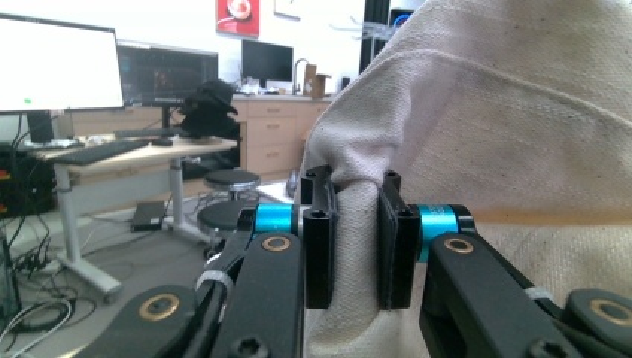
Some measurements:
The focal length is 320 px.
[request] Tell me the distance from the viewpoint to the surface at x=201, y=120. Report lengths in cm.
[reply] 162.4
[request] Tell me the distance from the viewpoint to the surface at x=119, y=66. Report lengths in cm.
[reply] 150.2
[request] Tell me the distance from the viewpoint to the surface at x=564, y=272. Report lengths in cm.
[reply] 11.7
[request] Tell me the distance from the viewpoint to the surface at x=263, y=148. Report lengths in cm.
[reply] 311.2
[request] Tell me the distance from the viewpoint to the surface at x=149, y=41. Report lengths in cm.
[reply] 262.7
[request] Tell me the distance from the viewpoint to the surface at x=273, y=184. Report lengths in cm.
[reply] 318.7
